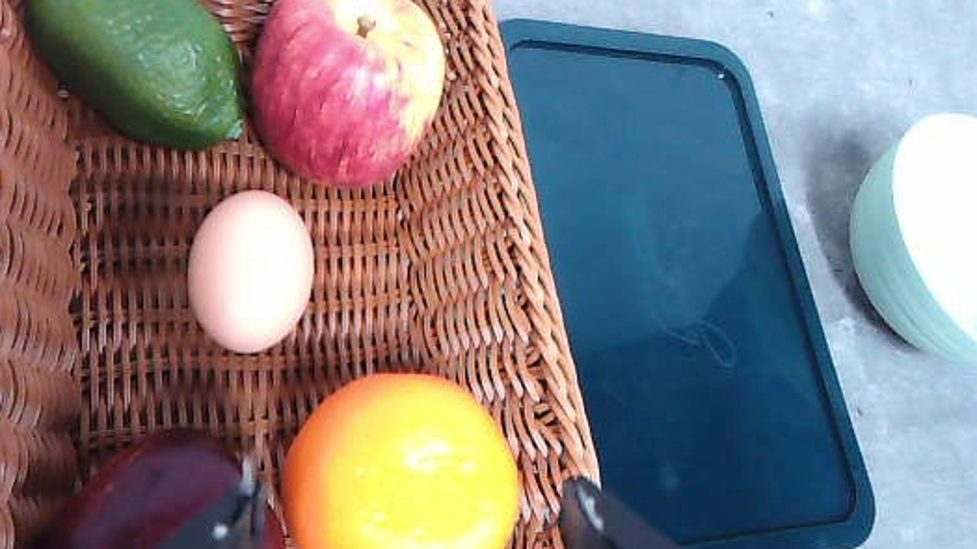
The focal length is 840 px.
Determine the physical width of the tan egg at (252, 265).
about 0.042 m
